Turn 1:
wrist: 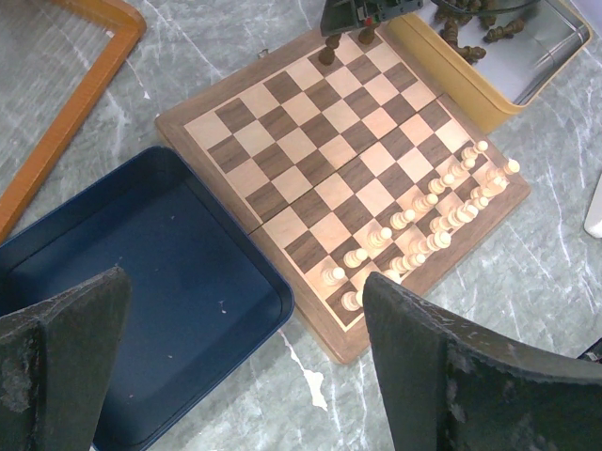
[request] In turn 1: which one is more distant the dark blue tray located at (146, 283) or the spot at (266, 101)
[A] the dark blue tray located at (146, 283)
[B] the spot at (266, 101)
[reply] B
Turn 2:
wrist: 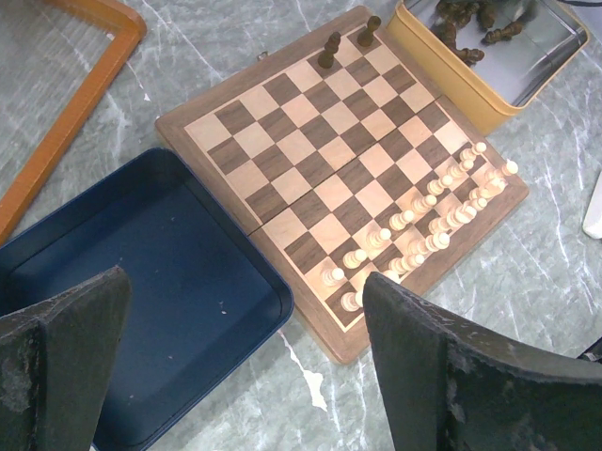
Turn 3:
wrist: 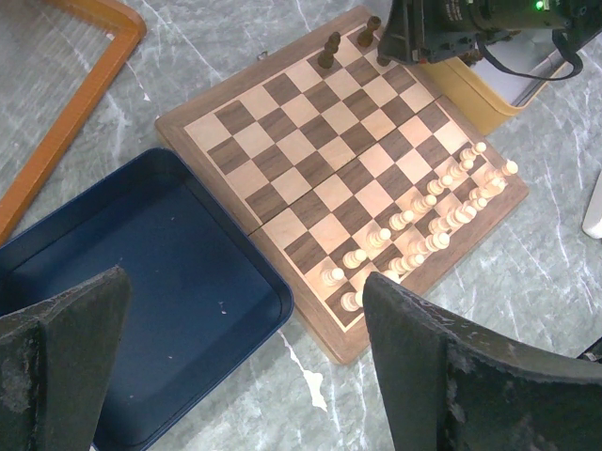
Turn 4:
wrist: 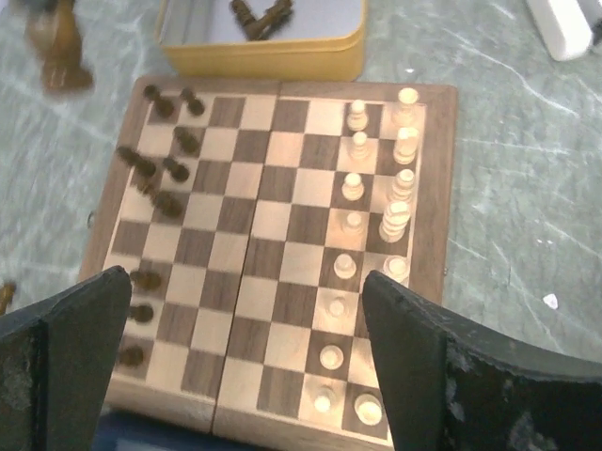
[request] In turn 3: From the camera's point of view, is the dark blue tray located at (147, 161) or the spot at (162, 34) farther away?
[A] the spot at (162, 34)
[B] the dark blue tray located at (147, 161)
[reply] A
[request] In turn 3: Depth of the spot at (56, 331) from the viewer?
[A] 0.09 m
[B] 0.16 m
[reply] A
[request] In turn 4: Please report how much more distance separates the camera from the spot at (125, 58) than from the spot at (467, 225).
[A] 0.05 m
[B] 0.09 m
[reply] B
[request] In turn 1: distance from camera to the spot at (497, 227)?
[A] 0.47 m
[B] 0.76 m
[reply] A
